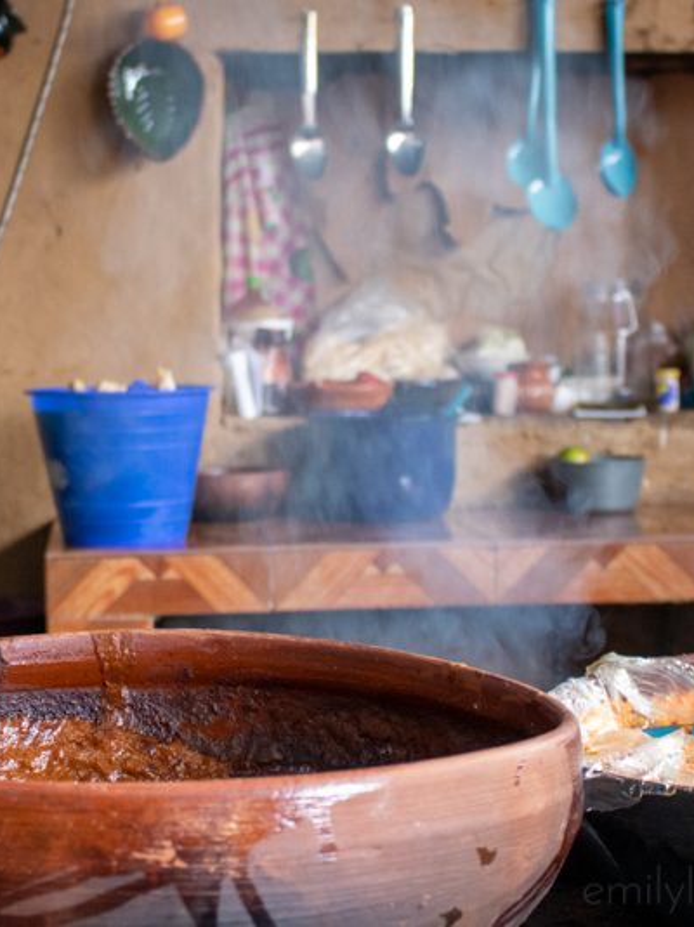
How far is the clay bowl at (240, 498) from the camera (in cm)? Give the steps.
Opposite edges: (195, 495), (285, 495)
True size ≈ 27.3 cm
Size in the image = 285 − 195 = 90 px
Focal length ≈ 1280 px
Distance from the camera = focal length × true size / size in the image = 1280 × 27.3 / 90 = 388.3 cm
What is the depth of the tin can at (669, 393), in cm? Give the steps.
Opposite edges: (667, 366), (668, 414)
True size ≈ 16.9 cm
Size in the image = √((668 − 667)² + (414 − 366)²) = 48 px
Distance from the camera = focal length × true size / size in the image = 1280 × 16.9 / 48 = 450.7 cm
